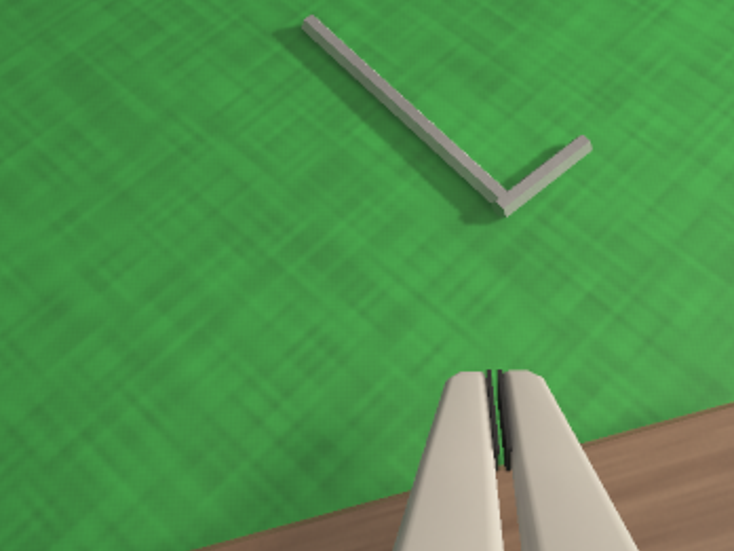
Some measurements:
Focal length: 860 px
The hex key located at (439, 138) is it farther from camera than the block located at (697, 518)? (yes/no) yes
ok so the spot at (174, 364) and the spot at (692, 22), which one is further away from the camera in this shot the spot at (692, 22)
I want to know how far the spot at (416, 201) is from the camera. 21.3cm
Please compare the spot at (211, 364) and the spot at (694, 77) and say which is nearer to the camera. the spot at (211, 364)
